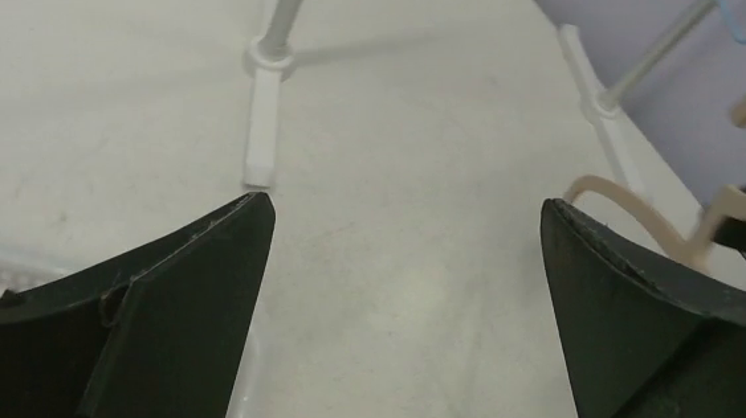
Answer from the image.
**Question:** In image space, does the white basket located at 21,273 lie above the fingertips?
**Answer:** no

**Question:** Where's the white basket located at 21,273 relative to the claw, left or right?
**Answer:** left

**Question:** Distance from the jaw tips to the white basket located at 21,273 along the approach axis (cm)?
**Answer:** 10.0 centimetres

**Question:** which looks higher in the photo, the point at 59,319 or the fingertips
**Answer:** the fingertips

